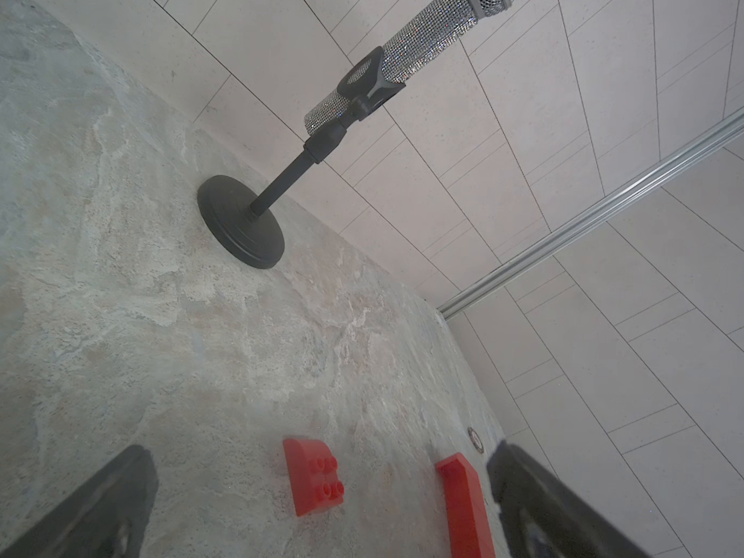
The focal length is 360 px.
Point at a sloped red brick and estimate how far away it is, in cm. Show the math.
Location: (315, 476)
Edge pixels: (290, 478), (337, 469)
Apparent size = sqrt((337 - 290)**2 + (478 - 469)**2) = 48 px
True size ~ 3.3 cm
Distance = focal length * true size / apparent size = 360 * 3.3 / 48 = 24.8 cm
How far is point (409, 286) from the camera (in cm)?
82.8
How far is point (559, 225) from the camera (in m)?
0.82
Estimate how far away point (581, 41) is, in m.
0.52
